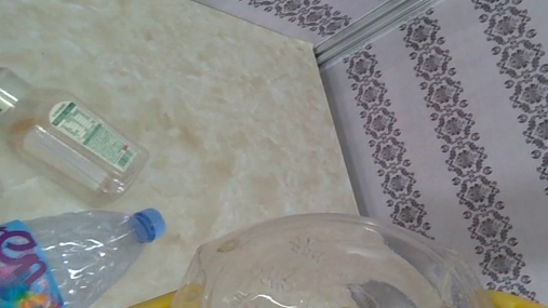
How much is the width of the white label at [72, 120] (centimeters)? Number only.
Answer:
2.8
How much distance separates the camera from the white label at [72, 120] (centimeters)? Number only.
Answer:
36.4
